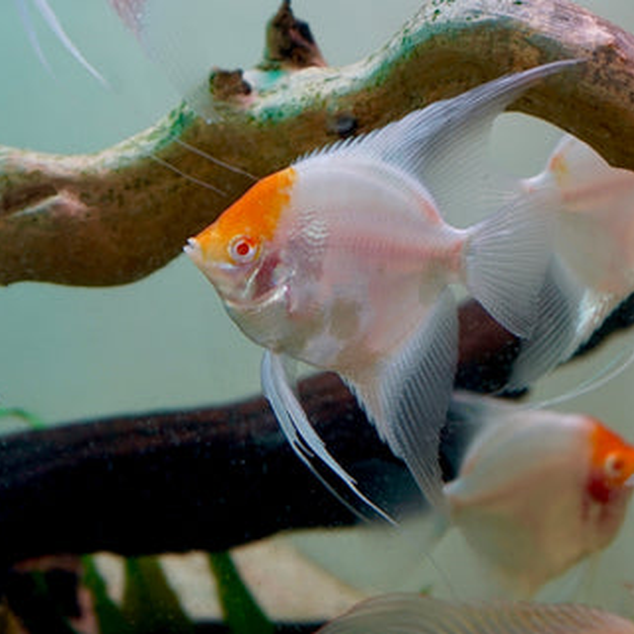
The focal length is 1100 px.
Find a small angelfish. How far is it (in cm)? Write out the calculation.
Position in the image: (384, 267)
Endpoints: (277, 417), (557, 62)
Span in the image = sqrt((557 - 277)^2 + (417 - 62)^2) = 452 px
True span: about 12.0 cm
Distance from the camera = focal length * true span / span in the image = 1100 * 12.0 / 452 = 29.2 cm
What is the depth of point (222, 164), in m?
0.402
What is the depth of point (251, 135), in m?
0.401
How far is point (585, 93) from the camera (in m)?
0.344
